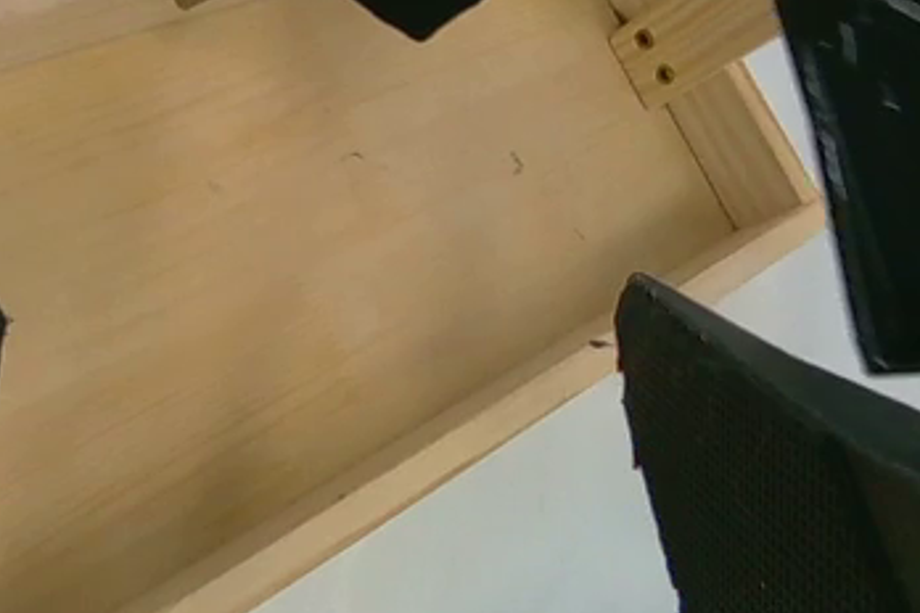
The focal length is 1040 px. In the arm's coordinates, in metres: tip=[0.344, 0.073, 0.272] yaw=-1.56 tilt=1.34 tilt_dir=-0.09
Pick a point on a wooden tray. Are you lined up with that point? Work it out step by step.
Wooden tray: at (305, 252)
Going straight down, the gripper lands at: (4, 508)
Offset right in the picture ≈ 0.114 m
Offset up in the picture ≈ 0.112 m
Picture right, in the arm's axes = (cos(yaw), sin(yaw)) = (cos(-1.56), sin(-1.56)) = (0.011, -1.000)
Picture up, in the arm's axes = (-sin(yaw), cos(yaw)) = (1.000, 0.011)
Move = offset right · picture right + offset up · picture up = 0.114 · (0.011, -1.000) + 0.112 · (1.000, 0.011) = (0.113, -0.113) m
Target = tip + move = (0.344, 0.073) + (0.113, -0.113) = (0.457, -0.040) m
Distance to move = √(0.113² + (-0.113)²) = 0.160 m
Lined up (within 0.02 m)? 0.160 ≥ 0.02, so no
